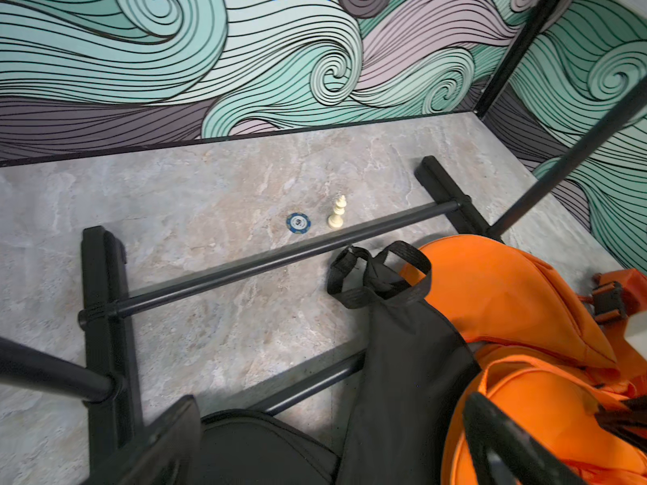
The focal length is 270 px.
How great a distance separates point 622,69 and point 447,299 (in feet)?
1.962

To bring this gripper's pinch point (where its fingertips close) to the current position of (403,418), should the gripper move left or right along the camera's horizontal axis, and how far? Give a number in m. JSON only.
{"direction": "right", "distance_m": 0.082}

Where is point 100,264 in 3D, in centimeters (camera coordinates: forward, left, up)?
(33.0, 26.5, -2.5)

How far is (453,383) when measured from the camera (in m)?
0.306

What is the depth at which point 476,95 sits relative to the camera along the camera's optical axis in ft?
2.526

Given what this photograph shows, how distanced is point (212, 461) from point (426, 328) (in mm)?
249

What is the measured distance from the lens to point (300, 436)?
0.257 m

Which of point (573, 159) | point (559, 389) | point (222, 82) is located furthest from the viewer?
point (222, 82)

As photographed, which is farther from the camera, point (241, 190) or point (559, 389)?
point (241, 190)

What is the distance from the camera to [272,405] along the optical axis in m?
0.293

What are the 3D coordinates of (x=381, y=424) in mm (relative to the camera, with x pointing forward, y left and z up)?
(277, -60, -177)

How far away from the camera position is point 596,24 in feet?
1.796

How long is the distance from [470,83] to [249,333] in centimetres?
79.9

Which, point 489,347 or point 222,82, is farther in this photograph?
point 222,82

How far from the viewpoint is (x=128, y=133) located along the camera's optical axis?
1.611 feet

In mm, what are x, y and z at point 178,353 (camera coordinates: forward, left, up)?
(329, 173, -125)

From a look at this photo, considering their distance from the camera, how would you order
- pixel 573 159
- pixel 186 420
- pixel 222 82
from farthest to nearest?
pixel 222 82, pixel 573 159, pixel 186 420

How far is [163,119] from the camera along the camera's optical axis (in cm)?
49.8

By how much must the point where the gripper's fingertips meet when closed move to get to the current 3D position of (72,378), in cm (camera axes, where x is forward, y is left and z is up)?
(12.1, 19.8, -4.7)

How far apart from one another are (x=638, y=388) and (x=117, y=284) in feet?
2.261

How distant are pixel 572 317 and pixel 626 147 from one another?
433 millimetres

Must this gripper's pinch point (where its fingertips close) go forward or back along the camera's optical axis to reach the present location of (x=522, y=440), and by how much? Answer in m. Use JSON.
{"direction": "back", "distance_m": 0.027}

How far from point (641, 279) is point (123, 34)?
880 millimetres

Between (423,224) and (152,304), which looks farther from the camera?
(423,224)

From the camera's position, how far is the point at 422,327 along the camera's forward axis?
32.0 cm

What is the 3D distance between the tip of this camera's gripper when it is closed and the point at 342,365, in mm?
241

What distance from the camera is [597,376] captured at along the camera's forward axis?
347mm
